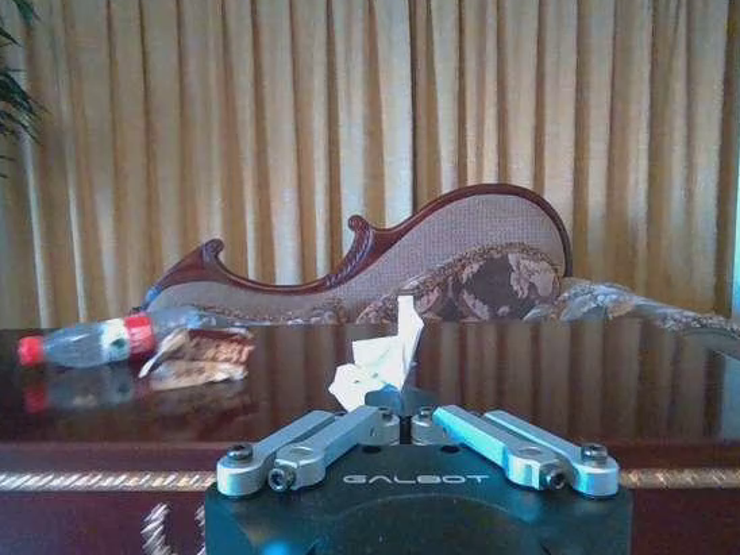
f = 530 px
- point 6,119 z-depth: 7.3 ft
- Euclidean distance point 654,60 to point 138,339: 8.7 ft
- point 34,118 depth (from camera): 8.2 ft
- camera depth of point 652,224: 8.3 ft
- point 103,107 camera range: 8.3 ft
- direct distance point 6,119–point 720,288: 10.9 ft
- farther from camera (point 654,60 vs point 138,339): point 654,60
